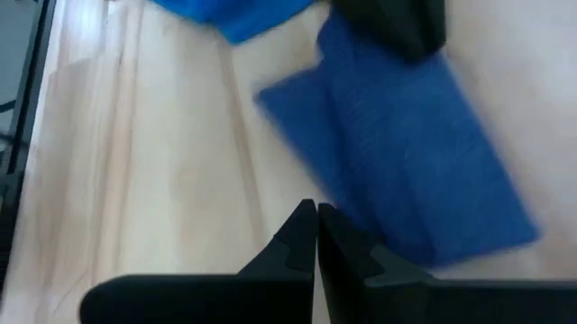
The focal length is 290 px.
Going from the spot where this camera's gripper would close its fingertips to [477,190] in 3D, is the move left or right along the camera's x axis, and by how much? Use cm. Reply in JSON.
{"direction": "right", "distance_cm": 4.2}

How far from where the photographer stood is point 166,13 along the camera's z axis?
19.7 cm

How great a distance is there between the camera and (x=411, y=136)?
9.0 cm

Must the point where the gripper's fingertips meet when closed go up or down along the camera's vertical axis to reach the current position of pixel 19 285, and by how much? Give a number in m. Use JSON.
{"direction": "down", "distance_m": 0.042}

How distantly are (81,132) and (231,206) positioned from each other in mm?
114

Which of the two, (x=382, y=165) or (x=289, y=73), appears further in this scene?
(x=289, y=73)

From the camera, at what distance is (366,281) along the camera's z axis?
0.058 meters

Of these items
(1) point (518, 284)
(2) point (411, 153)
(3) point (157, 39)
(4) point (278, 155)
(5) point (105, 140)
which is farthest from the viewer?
(3) point (157, 39)

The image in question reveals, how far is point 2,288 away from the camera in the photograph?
0.470ft

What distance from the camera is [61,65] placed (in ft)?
0.673

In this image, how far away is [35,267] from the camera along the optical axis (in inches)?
5.63

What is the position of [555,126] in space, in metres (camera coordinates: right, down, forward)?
(0.101, -0.014, 0.110)

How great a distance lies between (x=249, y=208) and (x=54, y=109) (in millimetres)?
158

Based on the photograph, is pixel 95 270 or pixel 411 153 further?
pixel 95 270

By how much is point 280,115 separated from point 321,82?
24 millimetres

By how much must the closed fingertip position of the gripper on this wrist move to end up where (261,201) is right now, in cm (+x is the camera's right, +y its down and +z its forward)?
(-2.3, -0.2, 1.8)

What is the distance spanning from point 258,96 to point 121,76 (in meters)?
0.099

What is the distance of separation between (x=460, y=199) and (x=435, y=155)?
14mm

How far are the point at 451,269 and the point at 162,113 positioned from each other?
155 millimetres

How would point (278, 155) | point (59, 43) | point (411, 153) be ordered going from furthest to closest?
point (59, 43) > point (278, 155) > point (411, 153)

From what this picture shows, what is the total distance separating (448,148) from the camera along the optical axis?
0.285 feet

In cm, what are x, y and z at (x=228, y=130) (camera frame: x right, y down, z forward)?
(-3.1, -1.6, 14.6)

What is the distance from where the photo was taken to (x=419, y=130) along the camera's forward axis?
0.090 metres

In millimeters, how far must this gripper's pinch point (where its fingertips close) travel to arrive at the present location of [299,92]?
53

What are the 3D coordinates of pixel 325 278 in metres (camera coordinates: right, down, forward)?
(0.011, 0.036, 0.090)

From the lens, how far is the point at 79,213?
0.150 m

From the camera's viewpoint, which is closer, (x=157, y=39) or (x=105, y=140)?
(x=105, y=140)
